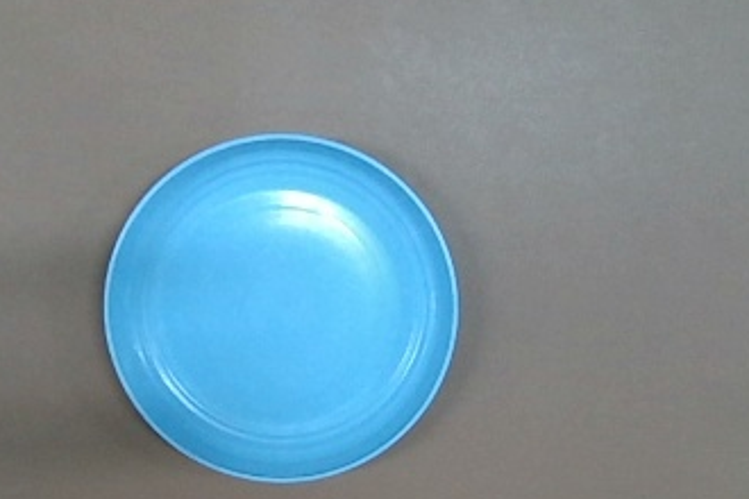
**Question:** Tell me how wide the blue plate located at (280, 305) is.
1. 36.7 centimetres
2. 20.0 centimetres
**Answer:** 2

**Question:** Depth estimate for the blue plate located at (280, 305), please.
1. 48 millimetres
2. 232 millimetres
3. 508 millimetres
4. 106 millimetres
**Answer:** 3

